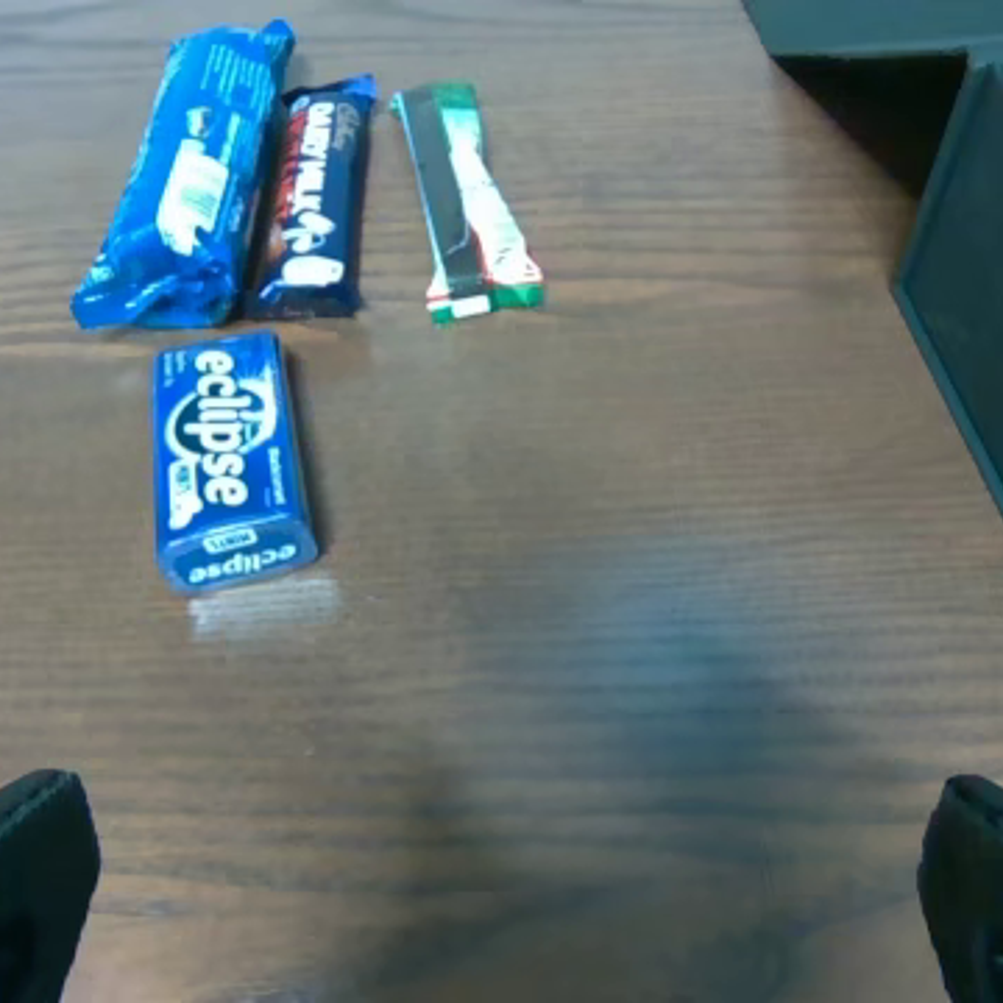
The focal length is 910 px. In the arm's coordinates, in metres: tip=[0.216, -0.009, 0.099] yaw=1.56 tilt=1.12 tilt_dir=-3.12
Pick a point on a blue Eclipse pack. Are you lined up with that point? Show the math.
Blue Eclipse pack: pixel (235, 527)
Where the gripper would land if lowered straight down: below the image
Error right in the image ≈ -0.072 m
Error up in the image ≈ 0.107 m
Image right, in the arm's axes = (cos(yaw), sin(yaw)) = (cos(1.56), sin(1.56)) = (0.011, 1.000)
Image up, in the arm's axes = (-sin(yaw), cos(yaw)) = (-1.000, 0.011)
Move = error right * image right + error up * image up = -0.072 * (0.011, 1.000) + 0.107 * (-1.000, 0.011) = (-0.108, -0.071) m
Target = tip + move = (0.216, -0.009) + (-0.108, -0.071) = (0.108, -0.080) m
Length of the move = sqrt((-0.108)^2 + (-0.071)^2) = 0.129 m
Lined up (within 0.02 m)? 0.129 >= 0.02, so no
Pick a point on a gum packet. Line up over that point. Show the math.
Gum packet: pixel (483, 268)
Where the gripper would land if lowered straight down: below the image
Error right in the image ≈ -0.010 m
Error up in the image ≈ 0.218 m
Image right, in the arm's axes = (cos(yaw), sin(yaw)) = (cos(1.56), sin(1.56)) = (0.011, 1.000)
Image up, in the arm's axes = (-sin(yaw), cos(yaw)) = (-1.000, 0.011)
Move = error right * image right + error up * image up = -0.010 * (0.011, 1.000) + 0.218 * (-1.000, 0.011) = (-0.218, -0.008) m
Target = tip + move = (0.216, -0.009) + (-0.218, -0.008) = (-0.002, -0.017) m
Length of the move = sqrt((-0.218)^2 + (-0.008)^2) = 0.218 m
Lined up before moving (within 0.02 m)? 0.218 >= 0.02, so no
